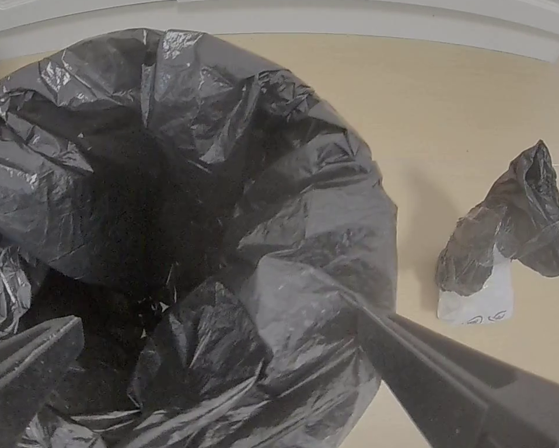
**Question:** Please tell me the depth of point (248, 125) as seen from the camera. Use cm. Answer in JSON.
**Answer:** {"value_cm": 14.7}

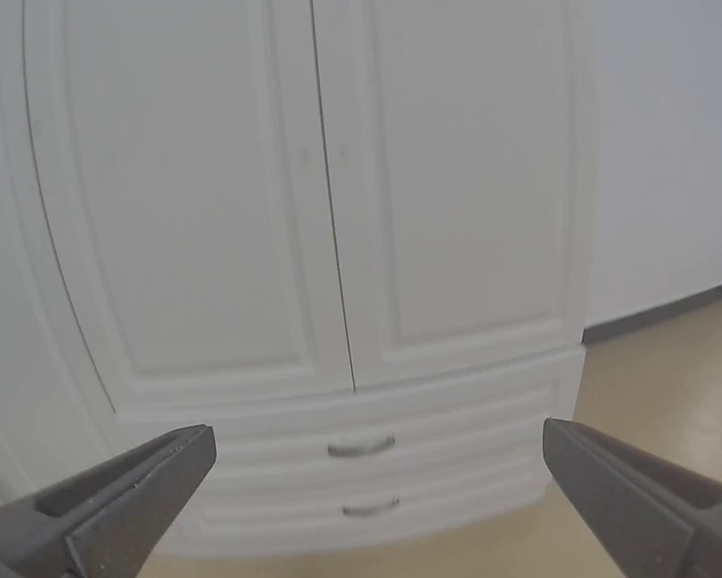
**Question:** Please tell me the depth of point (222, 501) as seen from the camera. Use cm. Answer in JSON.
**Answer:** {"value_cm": 60.1}

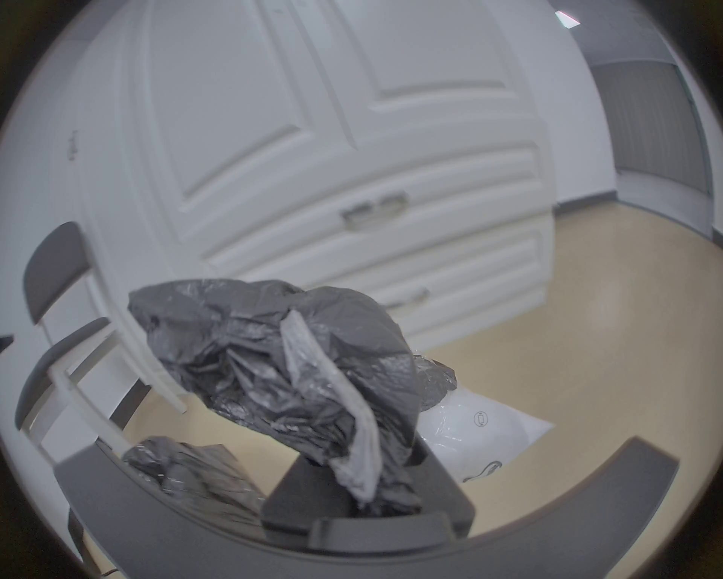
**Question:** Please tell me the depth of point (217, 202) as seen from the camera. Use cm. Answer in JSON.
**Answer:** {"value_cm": 28.6}

